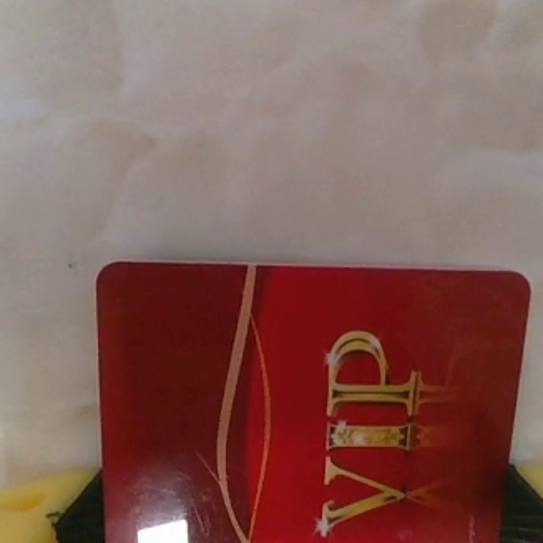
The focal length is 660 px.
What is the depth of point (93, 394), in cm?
8.8
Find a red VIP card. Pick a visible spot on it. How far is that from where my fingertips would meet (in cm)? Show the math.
Where the fingertips would meet: at (308, 501), depth ≈ 9.3 cm
Red VIP card: at (306, 420), depth ≈ 8.3 cm
Ahead = object depth − fingertip depth = 8.3 − 9.3 = -1.0 cm
Right of the fingertips ≈ 0.0 cm
Down from the fingertips ≈ -1.4 cm
Distance = √(ahead² + right² + down²) = √((-1.0)² + 0.0² + (-1.4)²) = 1.7 cm
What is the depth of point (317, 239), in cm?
8.1
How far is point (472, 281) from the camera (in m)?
0.081
